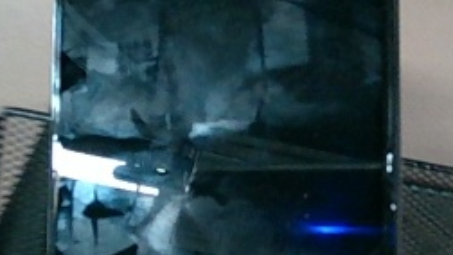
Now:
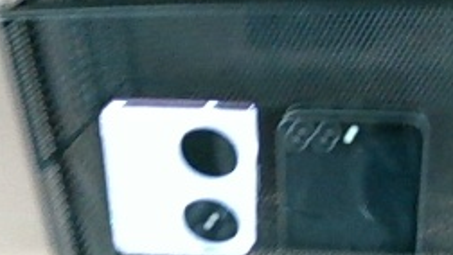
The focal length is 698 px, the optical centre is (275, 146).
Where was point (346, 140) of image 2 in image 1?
out of view
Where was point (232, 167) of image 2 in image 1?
out of view
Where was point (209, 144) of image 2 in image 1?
out of view
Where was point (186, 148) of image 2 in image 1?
out of view
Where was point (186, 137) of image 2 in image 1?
out of view
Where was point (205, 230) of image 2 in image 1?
out of view
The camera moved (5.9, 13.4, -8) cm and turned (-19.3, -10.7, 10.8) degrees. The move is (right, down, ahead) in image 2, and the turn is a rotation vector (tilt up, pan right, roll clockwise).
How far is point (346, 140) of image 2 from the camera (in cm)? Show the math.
Same point in image 1: out of view, so can't triangulate
Depth ≈ 33.7 cm
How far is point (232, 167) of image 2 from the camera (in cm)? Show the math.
Same point in image 1: out of view, so can't triangulate
Depth ≈ 34.9 cm
